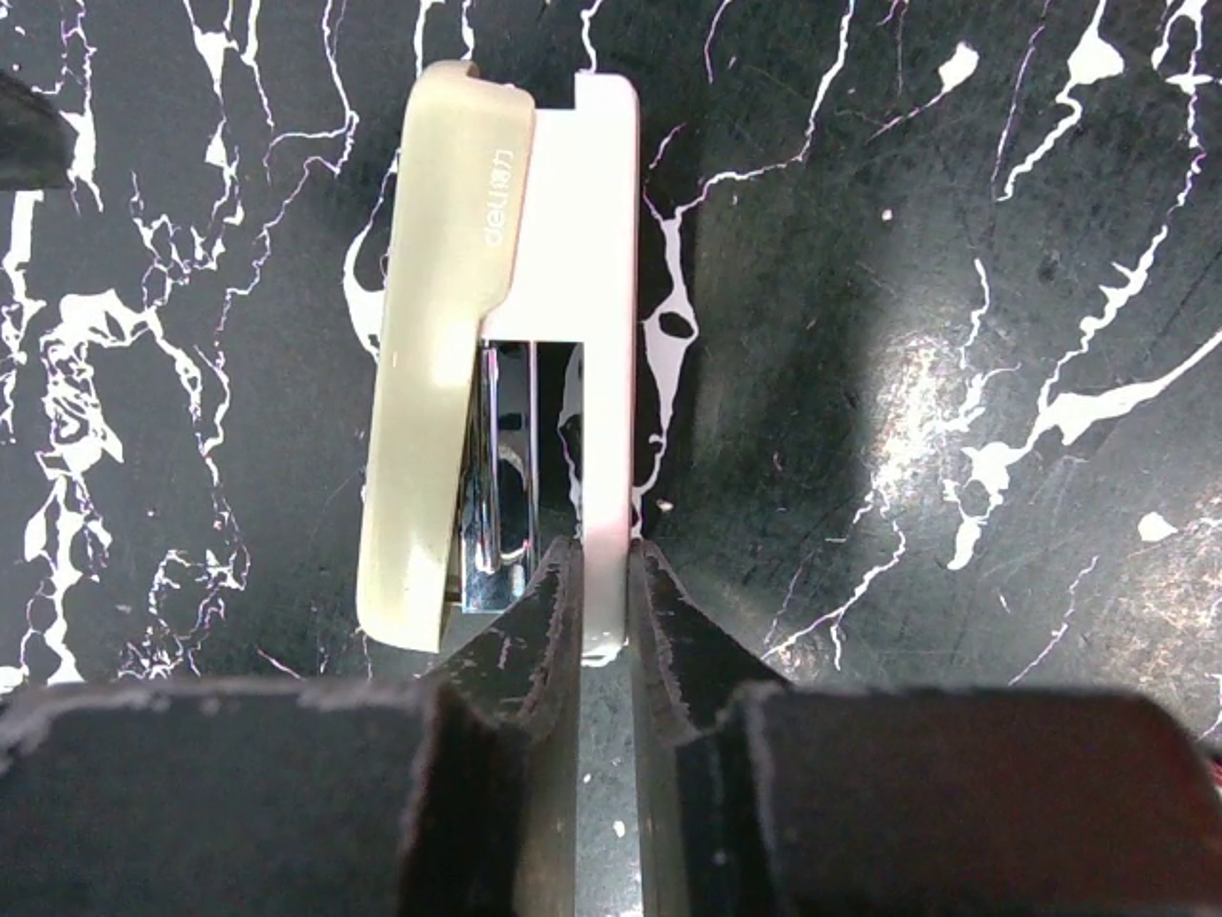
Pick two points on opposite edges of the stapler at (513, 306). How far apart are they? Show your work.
Real span ≈ 9.1 cm
Opposite edges: (490, 609), (530, 97)
Apparent span = √((530 − 490)² + (609 − 97)²) = 514 px
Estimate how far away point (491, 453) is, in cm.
13.6
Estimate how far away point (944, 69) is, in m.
0.128
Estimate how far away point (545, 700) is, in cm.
7.6
